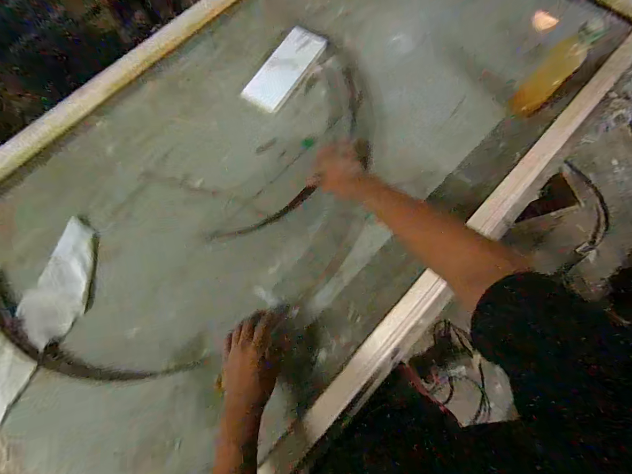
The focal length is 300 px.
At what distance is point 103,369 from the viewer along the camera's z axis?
0.551 meters

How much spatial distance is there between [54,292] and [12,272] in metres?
0.145

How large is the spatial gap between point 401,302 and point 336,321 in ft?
0.423

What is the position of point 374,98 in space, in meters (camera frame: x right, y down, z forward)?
(0.139, -0.330, 0.719)

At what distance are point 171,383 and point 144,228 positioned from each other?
319 millimetres

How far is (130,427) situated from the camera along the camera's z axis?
53.1 cm

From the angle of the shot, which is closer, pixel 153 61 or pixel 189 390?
pixel 189 390

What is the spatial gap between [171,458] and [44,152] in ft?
2.315

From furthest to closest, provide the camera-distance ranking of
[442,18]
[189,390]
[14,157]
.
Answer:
1. [442,18]
2. [14,157]
3. [189,390]

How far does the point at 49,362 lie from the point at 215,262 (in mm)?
342

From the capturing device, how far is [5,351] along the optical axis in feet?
1.929

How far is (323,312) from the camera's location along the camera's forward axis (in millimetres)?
587

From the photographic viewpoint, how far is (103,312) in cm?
60.0

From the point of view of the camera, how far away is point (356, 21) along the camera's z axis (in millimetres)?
797

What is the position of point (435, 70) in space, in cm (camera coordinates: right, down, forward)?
(29.8, -41.5, 75.5)

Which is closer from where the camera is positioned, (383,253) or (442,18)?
(383,253)

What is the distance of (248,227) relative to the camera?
0.655m

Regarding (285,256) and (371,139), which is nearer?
(285,256)

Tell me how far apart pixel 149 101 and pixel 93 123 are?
0.446 feet

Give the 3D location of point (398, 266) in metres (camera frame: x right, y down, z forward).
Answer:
(0.165, 0.058, 0.603)

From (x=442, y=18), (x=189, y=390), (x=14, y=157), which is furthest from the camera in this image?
(x=442, y=18)

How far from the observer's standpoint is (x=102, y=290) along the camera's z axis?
0.617 metres

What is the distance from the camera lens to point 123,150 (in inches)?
28.02
